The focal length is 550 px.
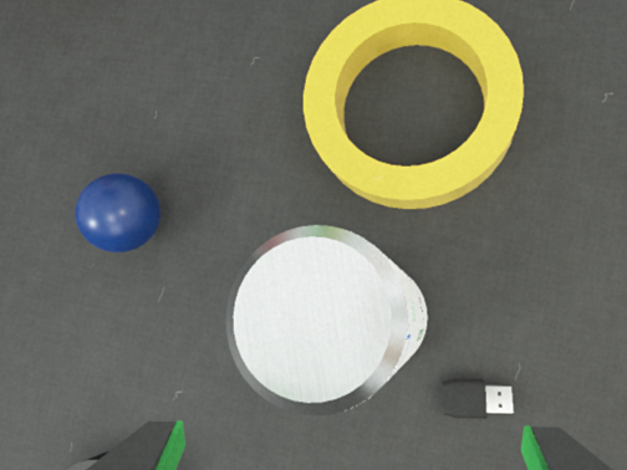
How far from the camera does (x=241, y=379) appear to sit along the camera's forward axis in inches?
11.54

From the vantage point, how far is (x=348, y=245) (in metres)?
0.15

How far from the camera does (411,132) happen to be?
0.950ft

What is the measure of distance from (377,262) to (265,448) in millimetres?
173

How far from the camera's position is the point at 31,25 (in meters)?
0.36

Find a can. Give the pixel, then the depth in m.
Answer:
(321, 320), 0.151 m

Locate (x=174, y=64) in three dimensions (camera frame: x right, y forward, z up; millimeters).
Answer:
(-84, 331, 104)

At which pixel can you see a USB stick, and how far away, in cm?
[475, 398], 25.5 cm

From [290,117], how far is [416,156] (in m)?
0.07

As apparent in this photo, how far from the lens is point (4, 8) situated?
1.211 ft

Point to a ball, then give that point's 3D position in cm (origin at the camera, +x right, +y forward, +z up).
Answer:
(117,213), at (-9.8, 28.0, 1.1)

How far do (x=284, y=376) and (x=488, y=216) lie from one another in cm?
16.3

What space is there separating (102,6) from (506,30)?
0.819 ft

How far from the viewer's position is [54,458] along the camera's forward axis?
0.31 metres

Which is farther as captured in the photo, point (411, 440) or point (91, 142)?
point (91, 142)

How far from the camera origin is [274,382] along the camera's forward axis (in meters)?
0.15

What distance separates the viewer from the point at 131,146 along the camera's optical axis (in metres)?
0.33

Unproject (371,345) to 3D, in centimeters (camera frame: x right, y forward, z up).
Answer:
(1.6, 14.7, -2.9)
